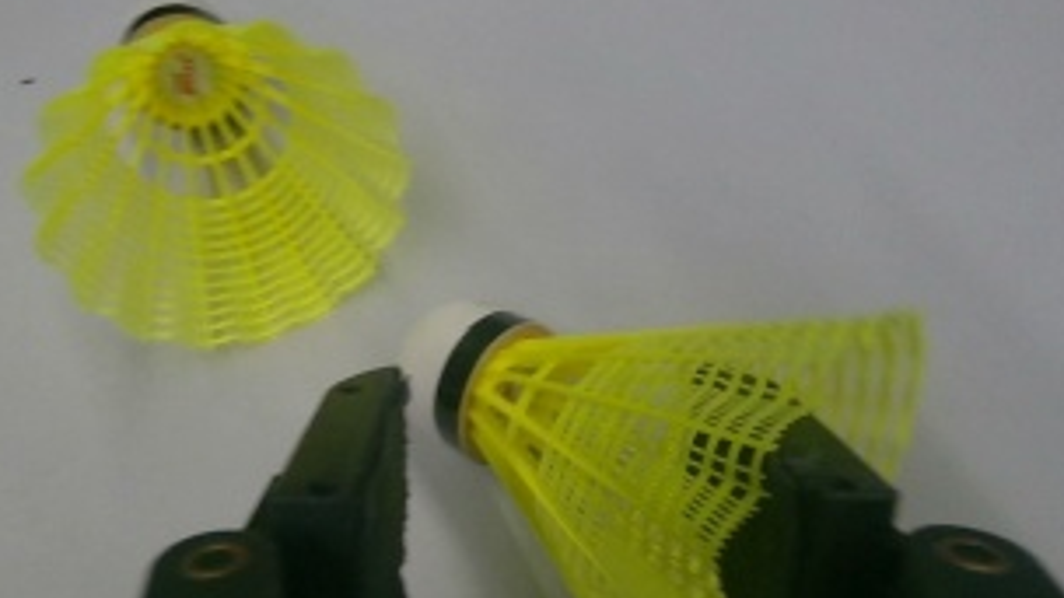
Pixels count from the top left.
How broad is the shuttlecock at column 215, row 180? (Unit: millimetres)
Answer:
Approximately 68 mm
